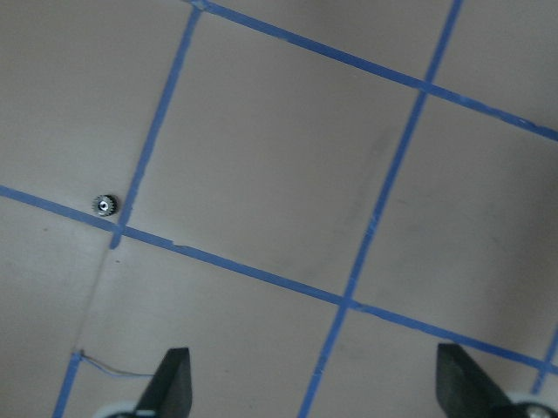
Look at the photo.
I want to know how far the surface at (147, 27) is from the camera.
401 mm
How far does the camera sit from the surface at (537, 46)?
417 mm
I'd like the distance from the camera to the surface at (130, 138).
409 mm
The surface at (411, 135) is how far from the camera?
420 mm
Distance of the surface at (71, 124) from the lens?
405 mm
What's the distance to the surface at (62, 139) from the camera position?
406 mm
